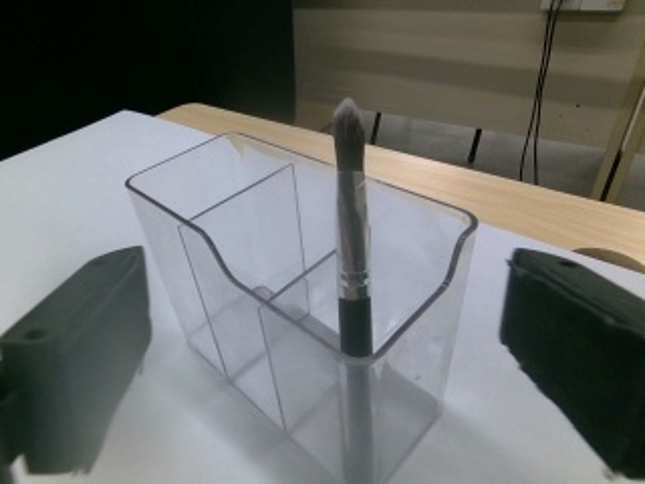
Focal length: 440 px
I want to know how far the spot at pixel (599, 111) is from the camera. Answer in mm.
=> 1177 millimetres.
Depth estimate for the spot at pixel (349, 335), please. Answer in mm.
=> 166 millimetres.
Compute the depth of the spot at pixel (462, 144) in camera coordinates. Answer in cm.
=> 183.1 centimetres.
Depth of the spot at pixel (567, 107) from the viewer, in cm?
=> 121.0 centimetres.
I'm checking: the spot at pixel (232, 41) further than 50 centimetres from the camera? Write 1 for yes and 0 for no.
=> 1
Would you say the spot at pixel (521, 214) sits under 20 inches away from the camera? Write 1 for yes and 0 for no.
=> 1
